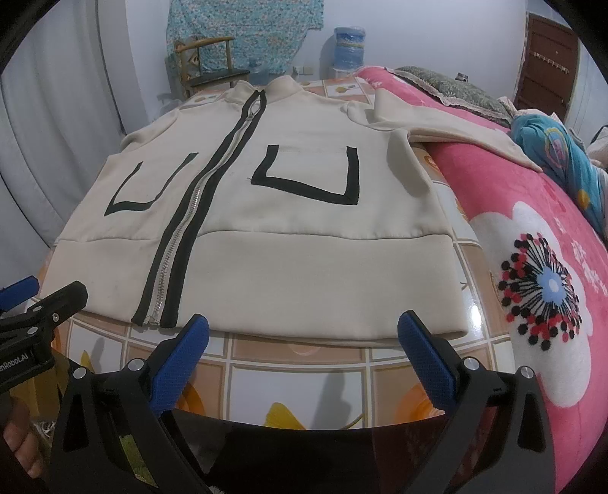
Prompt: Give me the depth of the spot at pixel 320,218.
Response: Looks like 21.5 centimetres.

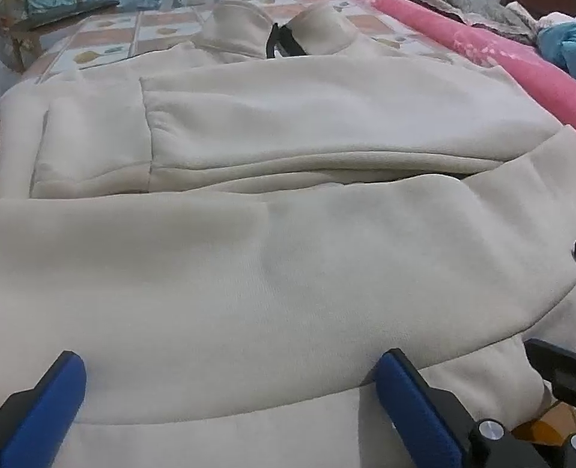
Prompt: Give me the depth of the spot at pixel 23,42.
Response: Looks like 114.0 centimetres.

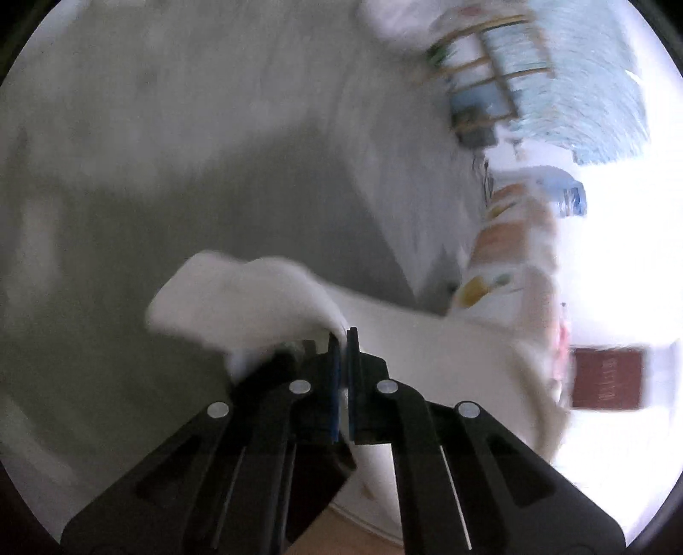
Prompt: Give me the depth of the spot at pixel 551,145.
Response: Looks like 119.5 centimetres.

